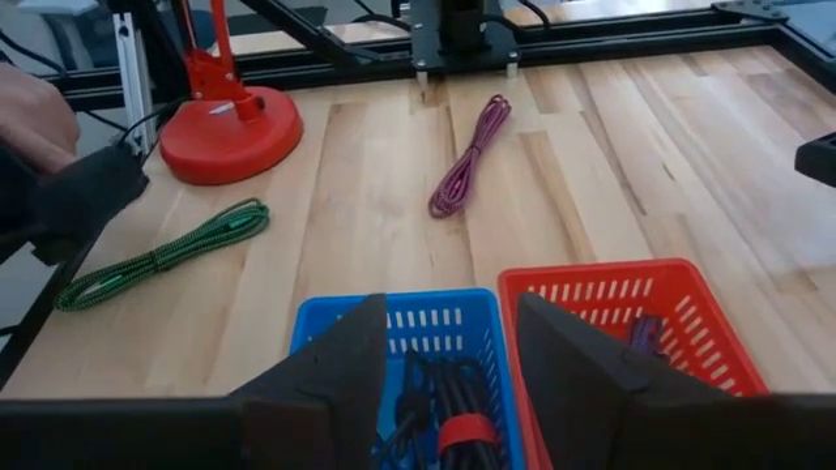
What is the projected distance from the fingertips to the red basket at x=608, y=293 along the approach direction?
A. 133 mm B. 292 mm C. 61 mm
A
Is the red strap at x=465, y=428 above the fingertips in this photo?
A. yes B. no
B
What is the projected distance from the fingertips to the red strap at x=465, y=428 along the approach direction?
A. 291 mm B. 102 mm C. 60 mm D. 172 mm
C
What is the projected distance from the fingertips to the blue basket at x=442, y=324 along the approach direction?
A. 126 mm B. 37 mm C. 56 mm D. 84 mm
A
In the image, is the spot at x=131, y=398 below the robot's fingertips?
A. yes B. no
A
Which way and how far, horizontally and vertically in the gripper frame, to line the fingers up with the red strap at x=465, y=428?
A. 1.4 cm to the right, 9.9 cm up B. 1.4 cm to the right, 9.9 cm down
B
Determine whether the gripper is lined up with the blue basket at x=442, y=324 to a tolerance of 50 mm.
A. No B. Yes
A
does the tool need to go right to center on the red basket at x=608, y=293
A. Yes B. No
A
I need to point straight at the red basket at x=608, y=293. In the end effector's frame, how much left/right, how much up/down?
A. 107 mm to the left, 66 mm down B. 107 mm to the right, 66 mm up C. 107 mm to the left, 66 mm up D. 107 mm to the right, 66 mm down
D
